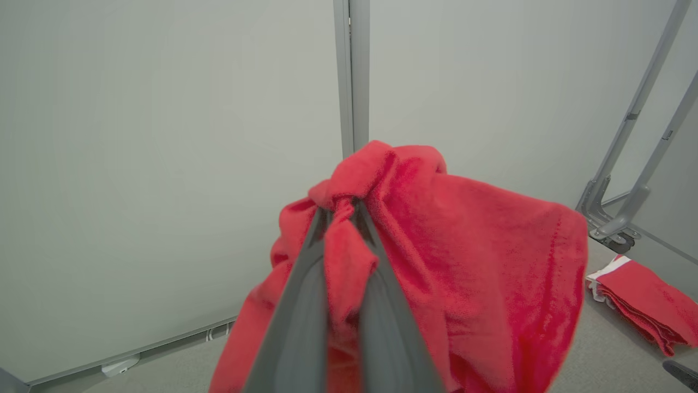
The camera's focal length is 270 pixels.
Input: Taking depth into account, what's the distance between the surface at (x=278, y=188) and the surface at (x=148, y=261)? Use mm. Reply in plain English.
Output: Measured in 3D, the distance from the surface at (x=278, y=188) to the surface at (x=148, y=261) is 278 mm.
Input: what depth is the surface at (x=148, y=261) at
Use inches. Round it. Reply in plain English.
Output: From the viewpoint of this photo, the surface at (x=148, y=261) is 19 in away.
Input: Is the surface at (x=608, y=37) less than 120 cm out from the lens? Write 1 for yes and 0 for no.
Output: 1
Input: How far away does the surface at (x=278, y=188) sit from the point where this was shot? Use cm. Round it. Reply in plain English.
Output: The surface at (x=278, y=188) is at a depth of 51 cm.
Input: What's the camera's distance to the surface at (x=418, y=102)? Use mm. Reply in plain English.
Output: Relative to the camera, the surface at (x=418, y=102) sits at a depth of 542 mm.
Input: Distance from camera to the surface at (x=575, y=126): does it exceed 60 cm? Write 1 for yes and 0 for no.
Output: 1
